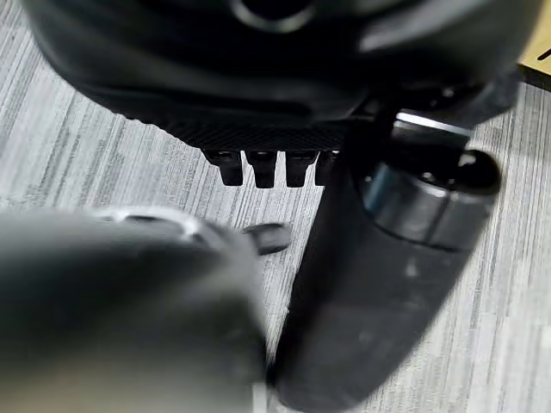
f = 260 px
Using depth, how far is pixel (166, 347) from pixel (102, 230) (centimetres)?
8.1 cm
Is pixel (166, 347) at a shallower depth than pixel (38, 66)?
yes
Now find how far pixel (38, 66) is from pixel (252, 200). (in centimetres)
59.4 cm
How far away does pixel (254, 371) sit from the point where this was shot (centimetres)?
8.8 cm
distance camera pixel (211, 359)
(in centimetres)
9.2 cm
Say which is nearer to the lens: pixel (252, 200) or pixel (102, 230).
pixel (102, 230)
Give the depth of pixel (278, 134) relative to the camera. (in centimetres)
7.3 cm
